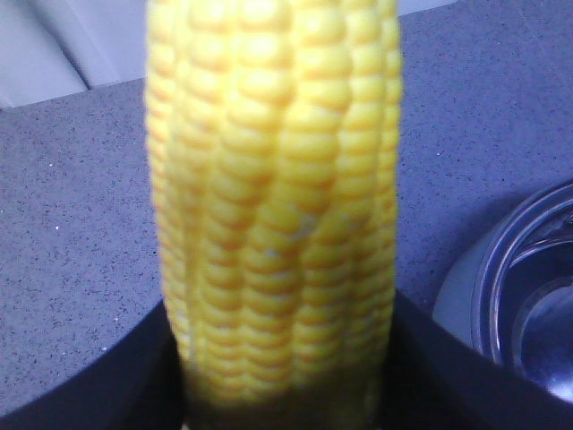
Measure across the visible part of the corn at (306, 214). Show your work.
Actual span ≈ 4.5 cm
Endpoints: (157, 214), (396, 214)
Apparent span = 396 - 157 = 239 px
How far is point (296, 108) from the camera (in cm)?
6.8
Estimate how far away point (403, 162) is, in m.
0.454
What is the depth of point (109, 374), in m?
0.076
